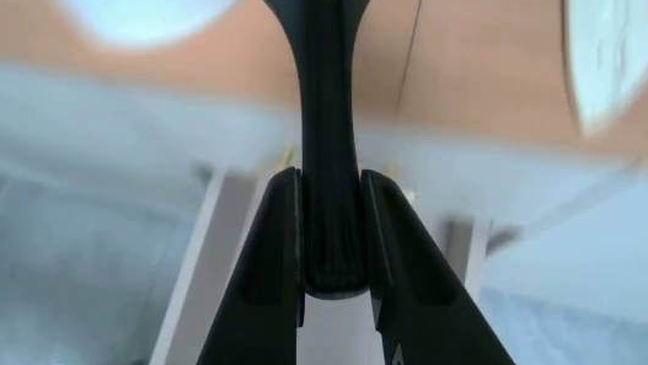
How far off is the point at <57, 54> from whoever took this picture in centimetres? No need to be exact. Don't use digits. Thirty centimetres
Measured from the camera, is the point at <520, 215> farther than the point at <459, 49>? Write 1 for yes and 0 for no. 1
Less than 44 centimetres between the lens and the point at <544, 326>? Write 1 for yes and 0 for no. 0
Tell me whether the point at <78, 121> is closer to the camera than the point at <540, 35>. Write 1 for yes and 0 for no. 0
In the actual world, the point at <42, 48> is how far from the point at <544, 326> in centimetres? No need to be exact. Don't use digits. One hundred three centimetres
